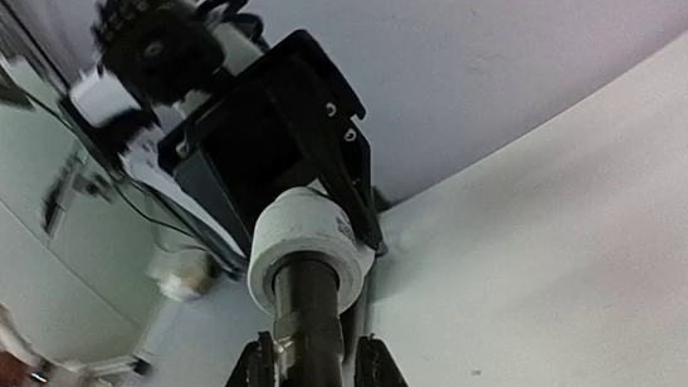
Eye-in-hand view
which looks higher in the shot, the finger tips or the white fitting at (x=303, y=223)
the white fitting at (x=303, y=223)
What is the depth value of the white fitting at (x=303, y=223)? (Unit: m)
0.136 m
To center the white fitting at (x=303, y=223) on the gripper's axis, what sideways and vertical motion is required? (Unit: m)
left: 0.005 m / up: 0.004 m
